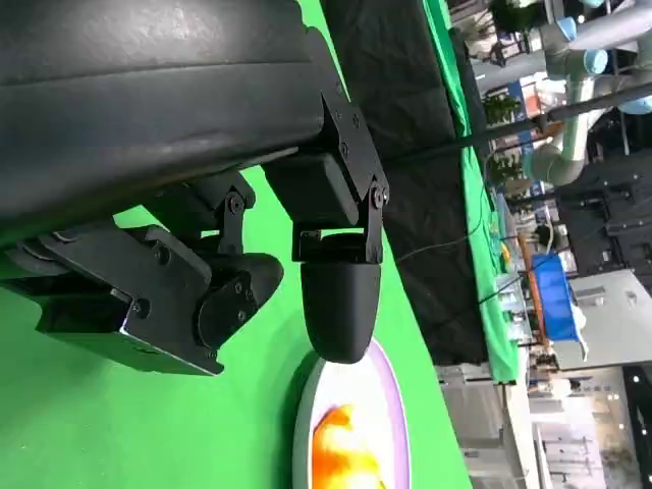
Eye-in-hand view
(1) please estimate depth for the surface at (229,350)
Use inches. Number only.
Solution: 9
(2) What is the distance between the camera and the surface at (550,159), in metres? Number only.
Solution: 1.55
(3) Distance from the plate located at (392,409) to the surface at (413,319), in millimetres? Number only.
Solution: 223
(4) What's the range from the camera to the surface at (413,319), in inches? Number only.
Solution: 24
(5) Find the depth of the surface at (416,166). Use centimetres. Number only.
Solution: 96
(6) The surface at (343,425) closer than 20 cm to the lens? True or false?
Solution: false
